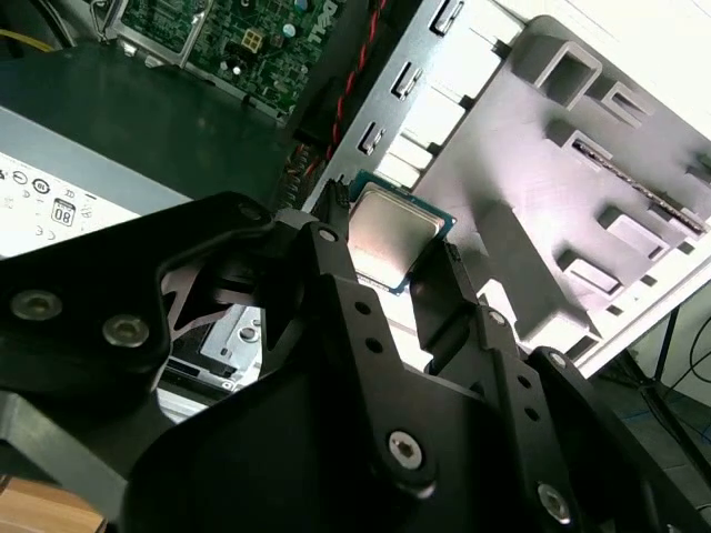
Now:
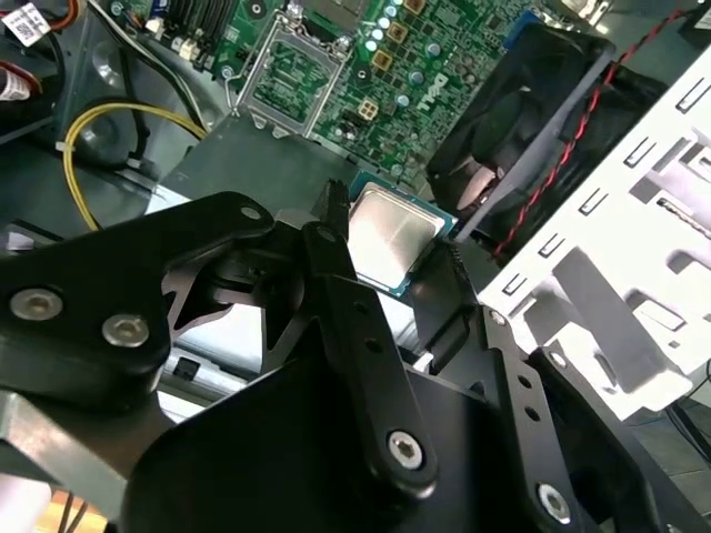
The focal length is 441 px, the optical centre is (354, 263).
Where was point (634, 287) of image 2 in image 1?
[564, 238]
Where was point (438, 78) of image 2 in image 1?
[326, 5]
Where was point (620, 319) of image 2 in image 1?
[528, 265]
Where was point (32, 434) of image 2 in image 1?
on the gripper
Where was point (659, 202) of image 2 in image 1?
[574, 145]
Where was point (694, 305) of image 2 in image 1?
[629, 265]
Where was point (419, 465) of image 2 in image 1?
on the gripper
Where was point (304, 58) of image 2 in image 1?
out of view
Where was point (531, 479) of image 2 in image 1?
on the gripper
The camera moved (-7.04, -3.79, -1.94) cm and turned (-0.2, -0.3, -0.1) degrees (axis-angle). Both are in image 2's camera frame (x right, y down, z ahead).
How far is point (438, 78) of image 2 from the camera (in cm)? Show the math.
In image 1: (326, 5)
Lens distortion: small
Without the rotation = (326, 5) rotated by (0.2, 0.3, 0.1) degrees = (329, 3)
Shift in x = 329 - 438 = -109 px
Pixels from centre = 329 - 354 = -25 px
Depth = (focal length * move right - pixels from centre * move ahead) / shift = (441 * (-7.04) - (-25) * (-1.94)) / (-109) = (-3104.64 - 48.5) / (-109) = -3153.14 / (-109) = 28.9 cm
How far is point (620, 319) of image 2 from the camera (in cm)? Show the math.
In image 1: (528, 265)
Lens distortion: small
Without the rotation = (528, 265) rotated by (0.2, 0.3, 0.1) degrees = (531, 264)
Shift in x = 531 - 620 = -89 px
Pixels from centre = 531 - 354 = 177 px
Depth = (focal length * move right - pixels from centre * move ahead) / shift = (441 * (-7.04) - 177 * (-1.94)) / (-89) = (-3104.64 - (-343.38)) / (-89) = -2761.26 / (-89) = 31.0 cm
